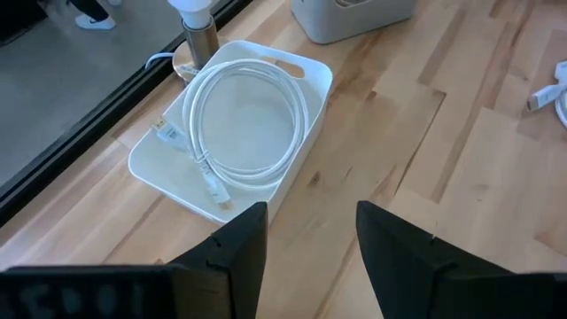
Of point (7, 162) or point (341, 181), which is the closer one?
point (341, 181)

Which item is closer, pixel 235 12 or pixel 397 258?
pixel 397 258

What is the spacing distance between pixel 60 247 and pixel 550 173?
54.0 centimetres

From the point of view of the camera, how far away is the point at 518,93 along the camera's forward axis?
1.192 ft

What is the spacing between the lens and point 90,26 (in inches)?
75.60

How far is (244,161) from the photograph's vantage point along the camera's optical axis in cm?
34.0

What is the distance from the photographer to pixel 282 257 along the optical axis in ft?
0.94

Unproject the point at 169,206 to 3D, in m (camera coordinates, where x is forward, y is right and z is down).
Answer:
(0.324, -0.132, 0.049)

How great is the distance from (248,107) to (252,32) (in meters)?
0.16

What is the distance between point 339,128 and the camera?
359 millimetres

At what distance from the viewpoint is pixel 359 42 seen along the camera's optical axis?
0.43 m

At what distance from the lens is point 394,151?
33.7cm

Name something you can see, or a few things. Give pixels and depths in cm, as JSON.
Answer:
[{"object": "white coil", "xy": [248, 124], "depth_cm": 36.6}]

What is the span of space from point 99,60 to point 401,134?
2.01m

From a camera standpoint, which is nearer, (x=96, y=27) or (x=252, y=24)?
(x=252, y=24)

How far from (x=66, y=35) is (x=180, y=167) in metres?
2.28

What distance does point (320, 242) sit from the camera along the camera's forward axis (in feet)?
0.96

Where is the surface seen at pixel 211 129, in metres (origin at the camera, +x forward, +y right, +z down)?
(0.358, -0.093, -0.041)
